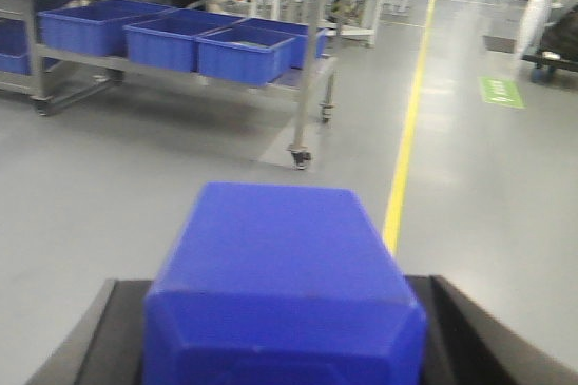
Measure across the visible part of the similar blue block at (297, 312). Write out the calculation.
Actual size ≈ 4.0 cm
Endpoints: (146, 312), (423, 312)
Apparent size = 423 − 146 = 277 px
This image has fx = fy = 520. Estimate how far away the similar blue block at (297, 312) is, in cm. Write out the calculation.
Distance from the camera = focal length × actual size / apparent size = 520 × 4.0 / 277 = 7.5 cm
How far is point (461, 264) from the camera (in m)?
1.905
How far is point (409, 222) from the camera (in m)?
2.141
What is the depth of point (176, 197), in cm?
217.6
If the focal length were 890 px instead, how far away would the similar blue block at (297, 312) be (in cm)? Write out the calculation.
Distance from the camera = focal length × actual size / apparent size = 890 × 4.0 / 277 = 12.9 cm
